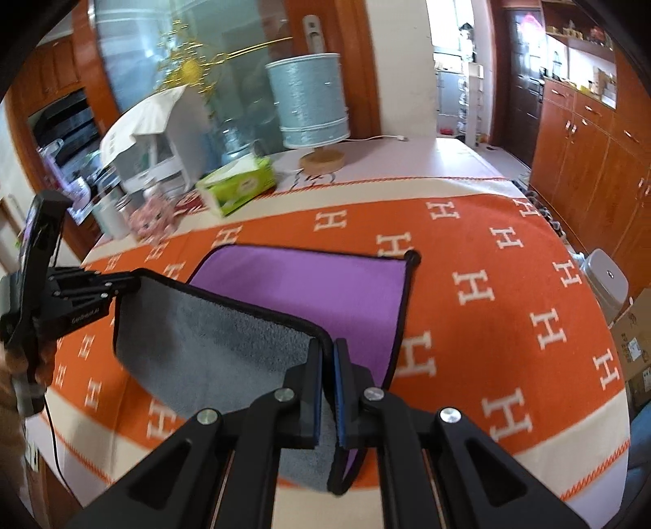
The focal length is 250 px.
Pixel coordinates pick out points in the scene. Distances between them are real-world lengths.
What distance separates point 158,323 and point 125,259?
1.274 feet

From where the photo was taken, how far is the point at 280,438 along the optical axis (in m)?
0.064

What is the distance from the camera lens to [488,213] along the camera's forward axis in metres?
0.320

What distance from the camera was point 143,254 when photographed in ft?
1.345

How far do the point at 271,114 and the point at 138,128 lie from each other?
1.220 ft

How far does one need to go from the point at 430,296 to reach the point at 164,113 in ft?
2.078

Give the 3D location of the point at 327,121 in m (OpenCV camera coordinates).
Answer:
(0.003, -0.283, 0.382)

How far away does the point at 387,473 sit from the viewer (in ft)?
0.150

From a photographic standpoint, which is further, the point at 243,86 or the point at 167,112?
the point at 243,86

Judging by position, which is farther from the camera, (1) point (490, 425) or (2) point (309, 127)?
(2) point (309, 127)

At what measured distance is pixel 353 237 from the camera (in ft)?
1.077

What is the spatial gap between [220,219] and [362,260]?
28.9 centimetres

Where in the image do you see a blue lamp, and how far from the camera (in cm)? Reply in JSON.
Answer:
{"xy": [309, 106], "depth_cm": 35.9}

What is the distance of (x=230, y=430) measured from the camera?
64 millimetres

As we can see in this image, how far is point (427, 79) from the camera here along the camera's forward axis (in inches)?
17.21

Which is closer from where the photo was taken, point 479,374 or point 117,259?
point 479,374

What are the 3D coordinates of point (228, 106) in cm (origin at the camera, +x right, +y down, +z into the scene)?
(-27.6, -49.0, 53.8)

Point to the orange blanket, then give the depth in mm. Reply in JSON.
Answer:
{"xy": [488, 261], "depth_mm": 264}

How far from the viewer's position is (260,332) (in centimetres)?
14.6
